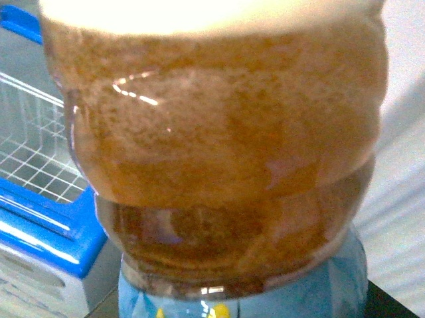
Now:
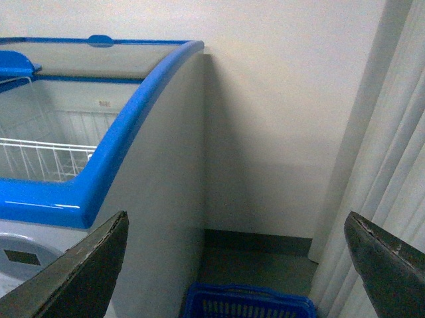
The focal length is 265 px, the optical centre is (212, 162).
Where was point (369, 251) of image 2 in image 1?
on the gripper
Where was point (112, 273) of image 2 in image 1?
on the gripper
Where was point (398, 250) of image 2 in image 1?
on the gripper
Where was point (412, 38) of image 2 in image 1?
out of view
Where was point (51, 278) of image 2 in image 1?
on the gripper
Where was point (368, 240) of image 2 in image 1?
on the gripper
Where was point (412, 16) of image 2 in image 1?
out of view
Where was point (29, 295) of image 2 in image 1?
on the gripper
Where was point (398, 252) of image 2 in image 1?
on the gripper
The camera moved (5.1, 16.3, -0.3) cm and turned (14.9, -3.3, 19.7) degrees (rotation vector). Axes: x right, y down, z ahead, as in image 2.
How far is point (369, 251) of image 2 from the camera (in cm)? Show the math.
Match in image 1: it moves with the camera, so can't triangulate
Depth ≈ 8.6 cm
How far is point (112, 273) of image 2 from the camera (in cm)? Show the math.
Match in image 1: it moves with the camera, so can't triangulate
Depth ≈ 8.8 cm
